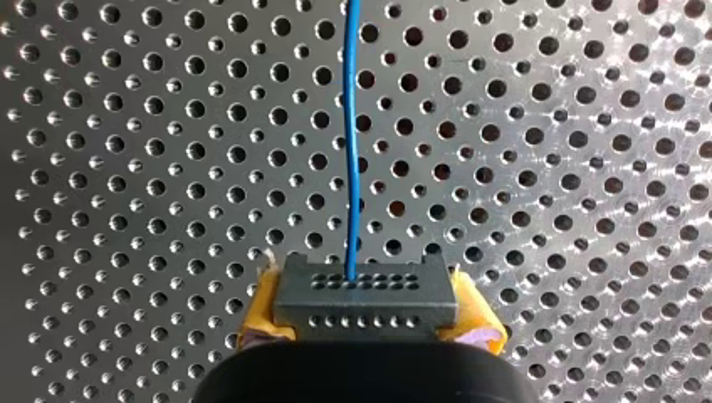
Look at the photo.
Q1. Find which of the spot at (x=677, y=120) and the dark connector near (x=365, y=291) lies farther from the camera.
A1. the spot at (x=677, y=120)

Q2. Camera distance of the spot at (x=180, y=19)? [centimeters] Round it. Spell it out.
A2. twenty-three centimetres

Q3. 40 centimetres — is the spot at (x=78, y=225) closer than that to the camera? Yes or no?
A3. yes

Q4. what is distance of the spot at (x=57, y=365) to the camera
[centimeters] Round it. Spell it out.
A4. twenty-eight centimetres

Q5. How far is the spot at (x=2, y=279) from the dark connector near (x=365, y=291)? [centimeters] Round it. Spell it out.
A5. twenty-five centimetres

Q6. What is the depth value of the spot at (x=413, y=74)? [centimeters] Round it. Spell it out.
A6. twenty-three centimetres

